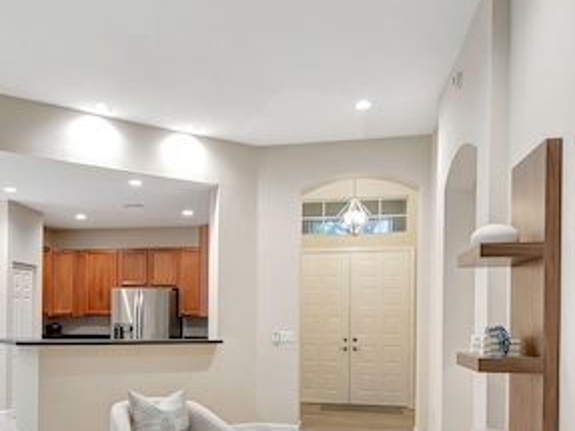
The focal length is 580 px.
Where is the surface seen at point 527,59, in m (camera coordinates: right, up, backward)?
(1.05, 0.68, -2.98)

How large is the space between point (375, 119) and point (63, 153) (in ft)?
9.20

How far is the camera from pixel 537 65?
2.83m

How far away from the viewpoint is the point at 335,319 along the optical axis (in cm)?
793

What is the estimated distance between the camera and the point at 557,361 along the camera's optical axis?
2343 millimetres

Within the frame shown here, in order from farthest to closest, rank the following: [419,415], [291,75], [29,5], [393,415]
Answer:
[393,415]
[419,415]
[291,75]
[29,5]

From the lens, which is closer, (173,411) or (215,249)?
(173,411)

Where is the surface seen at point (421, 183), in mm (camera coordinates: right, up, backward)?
(1269, 272, -6128)

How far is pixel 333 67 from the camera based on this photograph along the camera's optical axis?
14.6 ft

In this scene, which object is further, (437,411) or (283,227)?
(283,227)

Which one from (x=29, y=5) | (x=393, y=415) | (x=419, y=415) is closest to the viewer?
(x=29, y=5)

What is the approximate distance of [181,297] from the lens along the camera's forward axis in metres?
8.22

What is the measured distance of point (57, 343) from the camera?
4.92 m

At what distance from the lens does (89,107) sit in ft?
16.2

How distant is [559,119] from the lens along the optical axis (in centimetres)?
251

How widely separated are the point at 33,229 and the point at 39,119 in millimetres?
2786

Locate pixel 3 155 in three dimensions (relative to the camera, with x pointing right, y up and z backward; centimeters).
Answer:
(-235, 50, -460)

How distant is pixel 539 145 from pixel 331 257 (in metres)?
5.52

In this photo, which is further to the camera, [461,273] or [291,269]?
[291,269]

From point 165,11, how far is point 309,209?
4957 mm

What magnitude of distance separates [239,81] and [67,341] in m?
2.75

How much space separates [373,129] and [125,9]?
3.04m

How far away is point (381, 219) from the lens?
26.7 feet
